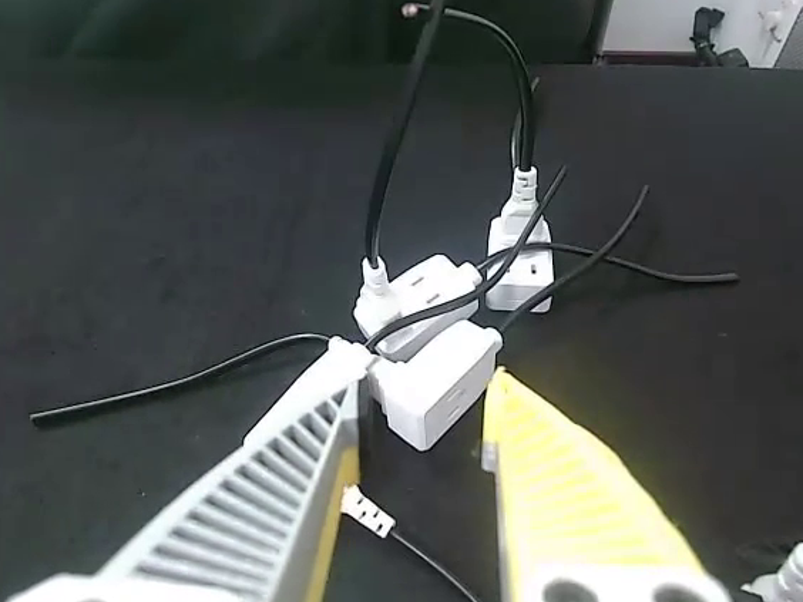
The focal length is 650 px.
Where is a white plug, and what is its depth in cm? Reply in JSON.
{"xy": [423, 393], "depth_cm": 23.6}
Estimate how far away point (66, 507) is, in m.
0.236
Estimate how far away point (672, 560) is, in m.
0.079
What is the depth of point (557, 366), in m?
0.275
